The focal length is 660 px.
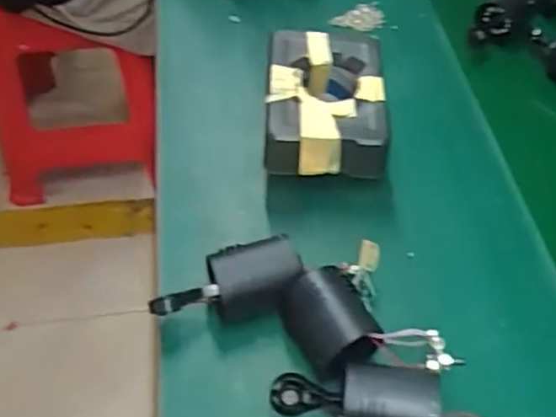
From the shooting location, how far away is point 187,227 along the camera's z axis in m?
1.11

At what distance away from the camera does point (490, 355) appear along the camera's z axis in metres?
0.54

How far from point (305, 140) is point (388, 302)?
0.16 m

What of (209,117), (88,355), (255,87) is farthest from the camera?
(88,355)

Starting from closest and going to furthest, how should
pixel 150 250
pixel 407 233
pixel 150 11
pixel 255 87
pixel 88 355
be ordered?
1. pixel 407 233
2. pixel 255 87
3. pixel 150 11
4. pixel 88 355
5. pixel 150 250

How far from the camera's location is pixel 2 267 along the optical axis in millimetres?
1508

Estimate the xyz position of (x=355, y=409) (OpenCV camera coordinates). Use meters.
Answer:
(0.053, 0.135, 0.450)

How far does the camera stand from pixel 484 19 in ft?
2.63

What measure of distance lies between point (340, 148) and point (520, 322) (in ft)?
0.70

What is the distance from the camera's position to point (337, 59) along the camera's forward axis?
2.115ft

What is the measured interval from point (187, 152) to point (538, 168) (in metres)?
0.54

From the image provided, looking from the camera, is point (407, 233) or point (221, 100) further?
point (221, 100)

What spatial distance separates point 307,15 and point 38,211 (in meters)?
0.99

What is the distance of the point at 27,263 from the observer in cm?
152.2

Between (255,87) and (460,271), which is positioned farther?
(255,87)

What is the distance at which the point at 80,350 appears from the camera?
1362 millimetres

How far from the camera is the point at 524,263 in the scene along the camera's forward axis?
0.57m

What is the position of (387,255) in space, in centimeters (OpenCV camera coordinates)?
(10.4, 4.4, 61.1)

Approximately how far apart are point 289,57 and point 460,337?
307 millimetres

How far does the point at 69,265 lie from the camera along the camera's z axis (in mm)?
1506

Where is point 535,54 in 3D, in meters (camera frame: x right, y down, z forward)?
(0.314, -0.188, 0.770)

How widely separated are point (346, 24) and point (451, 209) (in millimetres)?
301

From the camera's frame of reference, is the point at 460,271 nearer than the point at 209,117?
Yes
